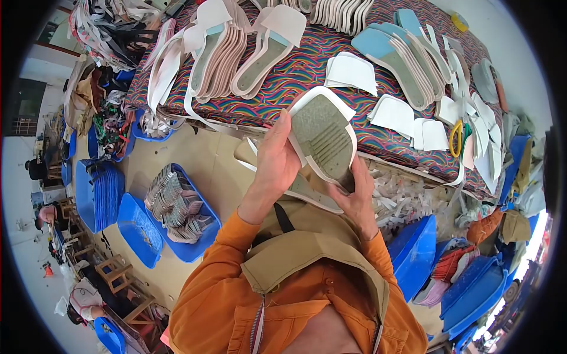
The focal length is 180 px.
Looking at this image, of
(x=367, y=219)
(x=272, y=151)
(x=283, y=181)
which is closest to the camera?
(x=272, y=151)

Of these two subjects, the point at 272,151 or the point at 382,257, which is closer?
the point at 272,151

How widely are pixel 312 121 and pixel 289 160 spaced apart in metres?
0.072

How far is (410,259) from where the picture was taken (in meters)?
1.005

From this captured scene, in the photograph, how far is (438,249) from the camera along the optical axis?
0.889m

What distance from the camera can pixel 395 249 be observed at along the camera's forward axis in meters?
0.784

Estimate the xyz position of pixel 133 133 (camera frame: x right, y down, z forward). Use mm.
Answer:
(-1201, -332, 1080)

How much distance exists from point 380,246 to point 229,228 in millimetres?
333

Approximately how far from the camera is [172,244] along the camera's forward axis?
1108 millimetres

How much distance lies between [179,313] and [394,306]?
0.296 m

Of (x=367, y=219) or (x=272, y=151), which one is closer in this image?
(x=272, y=151)

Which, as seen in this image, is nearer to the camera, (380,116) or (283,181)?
(283,181)

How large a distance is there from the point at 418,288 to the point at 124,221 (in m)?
2.631

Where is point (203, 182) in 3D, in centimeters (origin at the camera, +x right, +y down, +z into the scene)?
(-55.2, 5.8, 120.7)

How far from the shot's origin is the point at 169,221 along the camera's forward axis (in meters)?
0.980

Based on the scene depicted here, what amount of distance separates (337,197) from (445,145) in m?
0.363

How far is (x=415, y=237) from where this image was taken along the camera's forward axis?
0.746 metres

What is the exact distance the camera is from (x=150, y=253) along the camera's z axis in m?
1.276

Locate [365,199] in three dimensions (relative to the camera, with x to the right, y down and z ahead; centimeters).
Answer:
(14.7, 4.4, 29.3)

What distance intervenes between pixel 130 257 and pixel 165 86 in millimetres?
2447

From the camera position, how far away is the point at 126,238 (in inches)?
48.83

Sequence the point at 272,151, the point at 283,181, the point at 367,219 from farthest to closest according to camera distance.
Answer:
the point at 367,219, the point at 283,181, the point at 272,151

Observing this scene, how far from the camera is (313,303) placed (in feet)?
0.505
